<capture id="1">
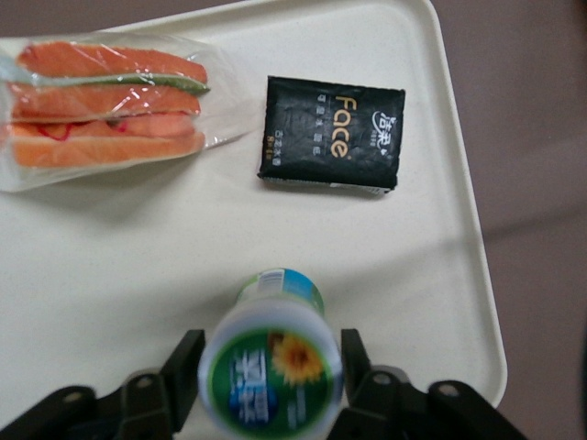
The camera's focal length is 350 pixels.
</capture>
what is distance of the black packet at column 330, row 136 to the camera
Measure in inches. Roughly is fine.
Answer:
7
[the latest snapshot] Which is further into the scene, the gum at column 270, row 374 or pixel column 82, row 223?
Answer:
pixel column 82, row 223
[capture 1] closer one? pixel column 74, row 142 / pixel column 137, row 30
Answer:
pixel column 74, row 142
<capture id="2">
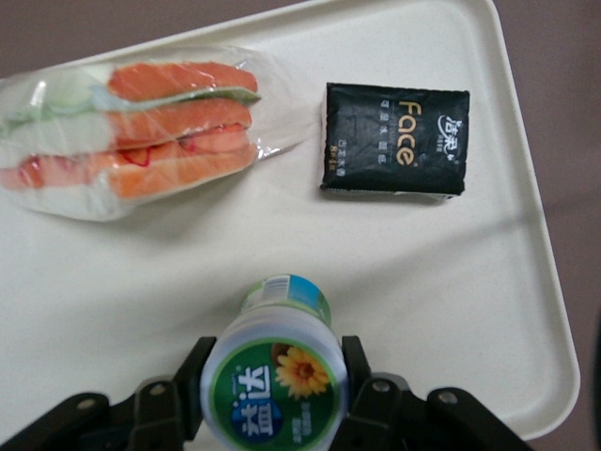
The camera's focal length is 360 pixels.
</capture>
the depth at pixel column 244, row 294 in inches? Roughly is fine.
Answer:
8
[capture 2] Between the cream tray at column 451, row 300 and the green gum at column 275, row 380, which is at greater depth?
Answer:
cream tray
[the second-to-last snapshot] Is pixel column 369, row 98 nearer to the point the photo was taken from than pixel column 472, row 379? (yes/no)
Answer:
yes
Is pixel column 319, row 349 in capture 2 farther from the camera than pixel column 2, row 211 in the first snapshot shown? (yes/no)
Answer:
no
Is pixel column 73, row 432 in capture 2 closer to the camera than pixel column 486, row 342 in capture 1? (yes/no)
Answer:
yes
